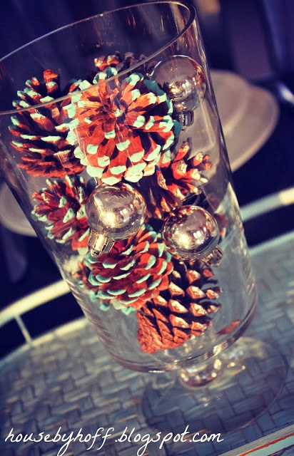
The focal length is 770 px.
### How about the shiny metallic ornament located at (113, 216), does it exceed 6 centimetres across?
no

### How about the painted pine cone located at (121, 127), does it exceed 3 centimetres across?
yes

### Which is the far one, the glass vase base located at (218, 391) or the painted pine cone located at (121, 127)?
the glass vase base

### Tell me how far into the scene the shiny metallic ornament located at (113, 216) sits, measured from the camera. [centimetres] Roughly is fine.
47 centimetres

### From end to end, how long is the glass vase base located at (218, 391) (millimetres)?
116 millimetres

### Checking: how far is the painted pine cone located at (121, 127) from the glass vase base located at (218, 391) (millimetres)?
254 millimetres

